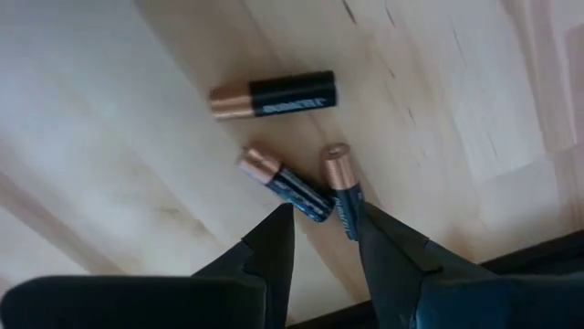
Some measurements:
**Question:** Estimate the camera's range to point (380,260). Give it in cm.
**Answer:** It's roughly 9 centimetres from the lens.

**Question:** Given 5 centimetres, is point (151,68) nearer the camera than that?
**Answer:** No.

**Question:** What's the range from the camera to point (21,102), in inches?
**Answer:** Maybe 5 inches.

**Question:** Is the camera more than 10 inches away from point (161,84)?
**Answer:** No.

